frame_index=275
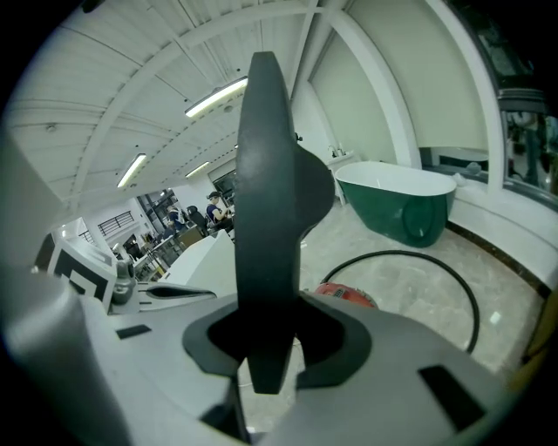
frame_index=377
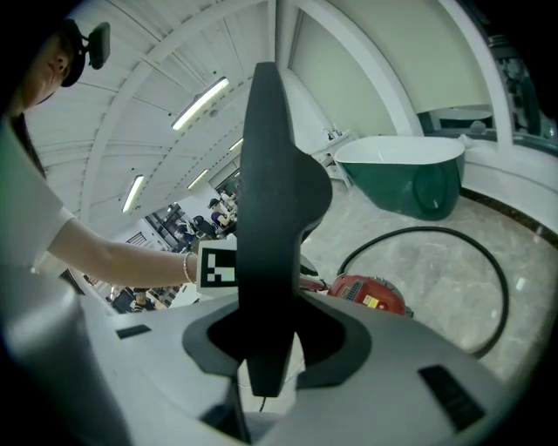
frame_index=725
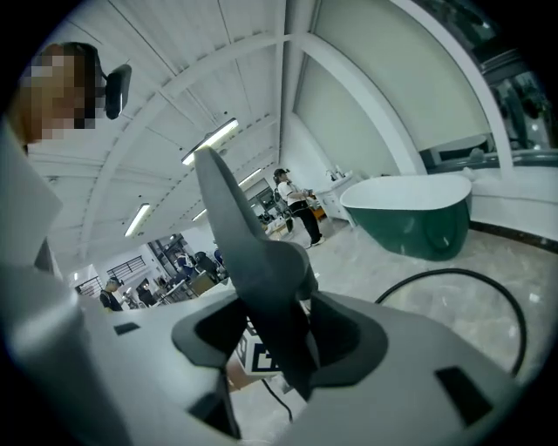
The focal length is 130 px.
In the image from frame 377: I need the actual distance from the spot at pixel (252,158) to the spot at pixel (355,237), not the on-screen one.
~131.3 cm
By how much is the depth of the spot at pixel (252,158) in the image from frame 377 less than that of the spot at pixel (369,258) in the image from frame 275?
94.3 cm
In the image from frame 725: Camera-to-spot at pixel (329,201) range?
~233.3 cm
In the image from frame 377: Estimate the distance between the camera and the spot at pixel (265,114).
~6.5 cm
